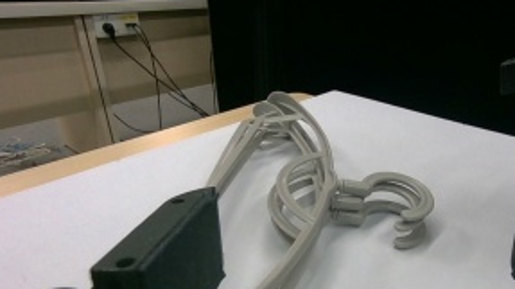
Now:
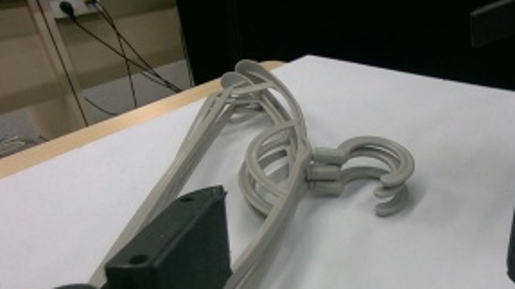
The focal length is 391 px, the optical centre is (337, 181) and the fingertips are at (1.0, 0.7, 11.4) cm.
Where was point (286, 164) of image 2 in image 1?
[311, 191]
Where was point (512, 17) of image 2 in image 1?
out of view
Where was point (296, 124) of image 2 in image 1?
[324, 156]
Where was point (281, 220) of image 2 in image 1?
[307, 245]
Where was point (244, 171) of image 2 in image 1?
[274, 194]
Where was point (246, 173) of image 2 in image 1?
[275, 196]
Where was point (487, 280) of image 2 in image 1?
out of view
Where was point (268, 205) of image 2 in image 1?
[294, 229]
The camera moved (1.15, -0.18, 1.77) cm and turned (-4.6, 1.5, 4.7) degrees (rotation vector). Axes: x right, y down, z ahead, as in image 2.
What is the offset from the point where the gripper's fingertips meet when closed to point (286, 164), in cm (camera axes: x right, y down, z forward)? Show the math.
Same point in image 1: (311, 191)
Lens distortion: small, but the parallax is too slight for a reliable depth
Depth: about 36.7 cm
Right of the camera = (x - centre x) * depth / focal length = (286 - 337) * 36.7 / 391 = -4.8 cm
Down from the camera = (y - centre y) * depth / focal length = (164 - 181) * 36.7 / 391 = -1.6 cm
From the fingertips = (right, down, depth) - fingertips = (-4.8, -1.6, 36.7) - (1.0, 0.7, 11.4) = (-5.8, -2.3, 25.3) cm
If I closed now, would that point be between the fingertips? no
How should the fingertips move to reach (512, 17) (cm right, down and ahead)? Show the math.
Same point in image 1: out of view, so can't triangulate
Depth: about 27.0 cm
Right of the camera: about 12.2 cm
Down from the camera: about -11.5 cm
From the fingertips = (right, down, depth) - fingertips = (12.2, -11.5, 27.0) - (1.0, 0.7, 11.4) = (11.2, -12.2, 15.6) cm
If I closed now, would that point be between the fingertips? no
